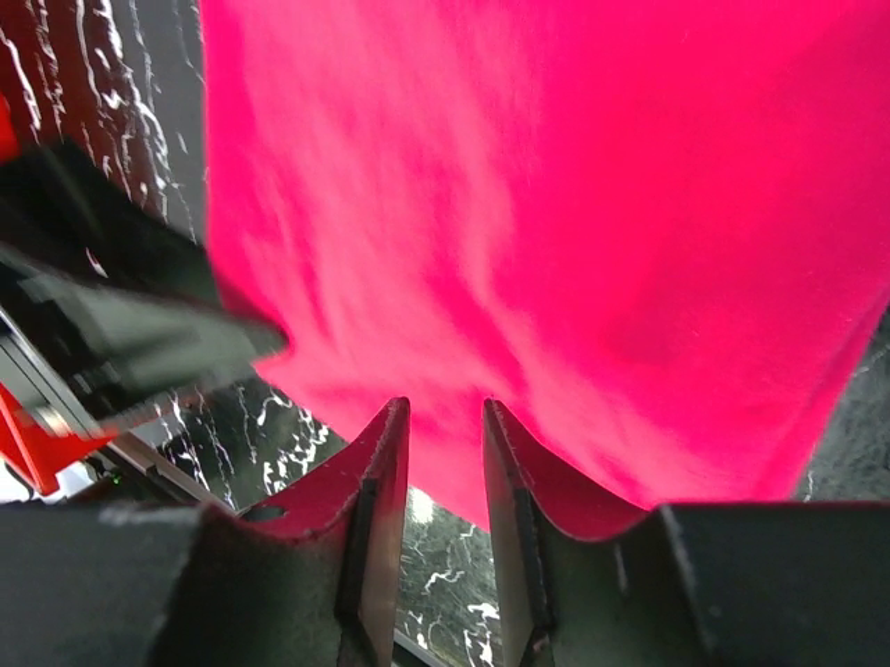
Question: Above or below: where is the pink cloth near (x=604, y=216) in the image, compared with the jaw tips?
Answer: above

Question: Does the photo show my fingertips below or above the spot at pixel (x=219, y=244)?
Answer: below

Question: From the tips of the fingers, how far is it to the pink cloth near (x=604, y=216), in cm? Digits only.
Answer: 7.1

